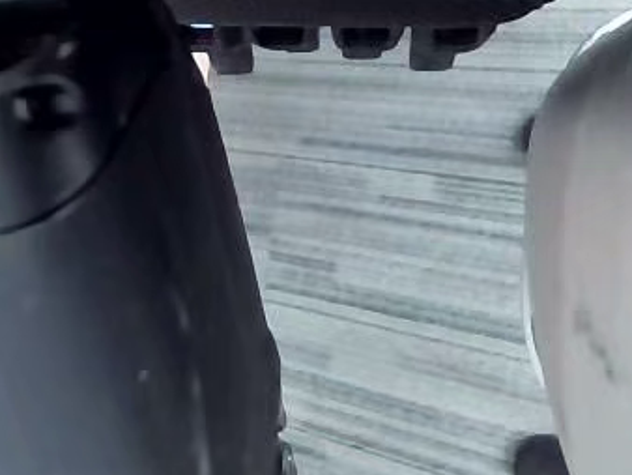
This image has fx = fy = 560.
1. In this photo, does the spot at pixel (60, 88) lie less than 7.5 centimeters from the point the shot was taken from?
yes
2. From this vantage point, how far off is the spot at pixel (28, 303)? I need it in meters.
about 0.051 meters
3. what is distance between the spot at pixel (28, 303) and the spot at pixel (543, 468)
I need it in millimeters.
about 644 millimeters
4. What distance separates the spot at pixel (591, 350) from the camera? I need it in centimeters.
about 10.6 centimeters
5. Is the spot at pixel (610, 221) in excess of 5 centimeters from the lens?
yes
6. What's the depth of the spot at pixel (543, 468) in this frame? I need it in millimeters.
about 603 millimeters
